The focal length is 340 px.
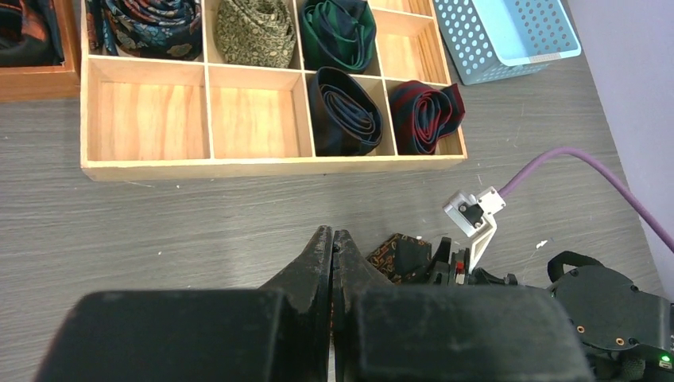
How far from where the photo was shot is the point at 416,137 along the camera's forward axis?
426mm

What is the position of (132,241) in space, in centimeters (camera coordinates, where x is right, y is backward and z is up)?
(-20.6, -34.4, -4.9)

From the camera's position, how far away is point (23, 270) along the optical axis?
1.009ft

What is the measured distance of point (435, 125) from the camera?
448mm

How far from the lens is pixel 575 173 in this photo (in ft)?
2.020

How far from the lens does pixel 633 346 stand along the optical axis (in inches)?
8.59

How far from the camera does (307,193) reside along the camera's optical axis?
423 millimetres

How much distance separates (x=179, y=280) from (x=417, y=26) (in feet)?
1.560

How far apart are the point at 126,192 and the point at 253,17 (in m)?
0.227

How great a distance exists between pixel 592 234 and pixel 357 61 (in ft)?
1.673

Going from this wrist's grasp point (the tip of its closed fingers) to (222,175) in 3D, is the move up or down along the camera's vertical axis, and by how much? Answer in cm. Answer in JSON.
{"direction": "up", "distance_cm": 3.8}

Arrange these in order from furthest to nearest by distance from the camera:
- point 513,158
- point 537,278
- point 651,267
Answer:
point 651,267 → point 513,158 → point 537,278

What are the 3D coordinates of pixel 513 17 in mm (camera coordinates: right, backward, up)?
(335, -645, 333)

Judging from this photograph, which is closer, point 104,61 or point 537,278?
point 104,61

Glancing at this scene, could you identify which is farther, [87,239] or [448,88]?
[448,88]

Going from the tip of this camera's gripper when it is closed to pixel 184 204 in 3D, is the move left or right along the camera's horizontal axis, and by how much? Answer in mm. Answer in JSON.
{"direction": "left", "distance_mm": 161}

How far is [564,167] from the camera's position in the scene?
1.998ft

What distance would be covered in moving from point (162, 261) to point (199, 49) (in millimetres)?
234

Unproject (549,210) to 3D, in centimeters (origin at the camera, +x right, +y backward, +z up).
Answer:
(35.6, -56.9, -2.9)

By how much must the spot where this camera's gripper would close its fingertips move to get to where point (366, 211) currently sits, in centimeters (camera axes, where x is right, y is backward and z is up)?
(4.1, -29.7, -0.6)

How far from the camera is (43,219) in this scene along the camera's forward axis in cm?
32.1

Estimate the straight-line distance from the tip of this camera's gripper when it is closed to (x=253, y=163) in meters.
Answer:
0.231

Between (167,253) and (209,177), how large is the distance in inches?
3.59

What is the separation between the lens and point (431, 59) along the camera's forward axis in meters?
0.517

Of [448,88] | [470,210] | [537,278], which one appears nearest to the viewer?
[470,210]

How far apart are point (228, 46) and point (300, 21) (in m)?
0.091

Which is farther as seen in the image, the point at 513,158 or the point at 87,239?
the point at 513,158
